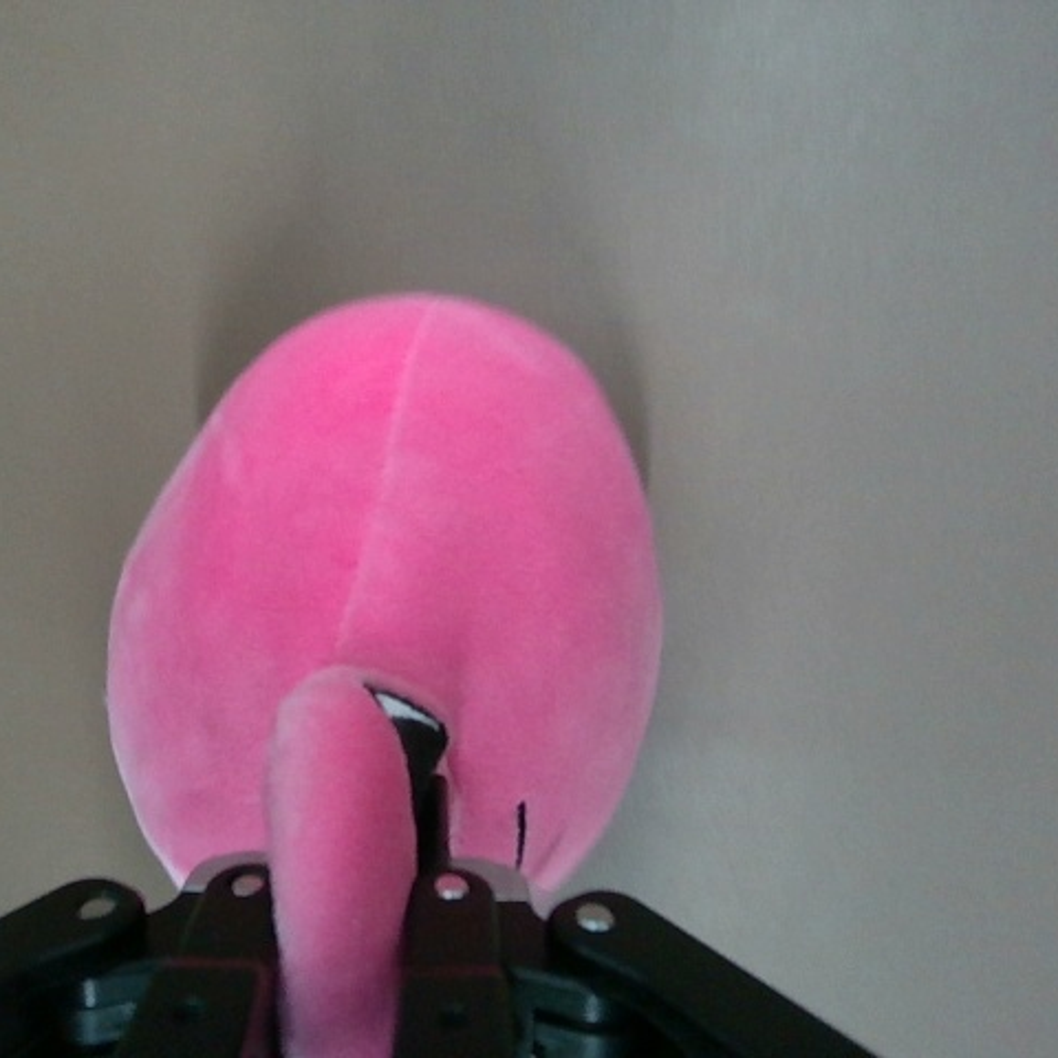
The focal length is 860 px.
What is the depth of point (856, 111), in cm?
22.1
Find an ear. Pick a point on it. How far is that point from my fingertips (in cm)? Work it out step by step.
Where the fingertips would meet: at (371, 861), depth ≈ 16.4 cm
Ear: at (333, 847), depth ≈ 11.2 cm
Forward = object depth − fingertip depth = 11.2 − 16.4 = -5.2 cm
Right of the fingertips ≈ -0.2 cm
Down from the fingertips ≈ -2.2 cm
Distance = √(forward² + right² + down²) = √((-5.2)² + (-0.2)² + (-2.2)²) = 5.6 cm
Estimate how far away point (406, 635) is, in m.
0.160
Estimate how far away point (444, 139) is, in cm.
24.7
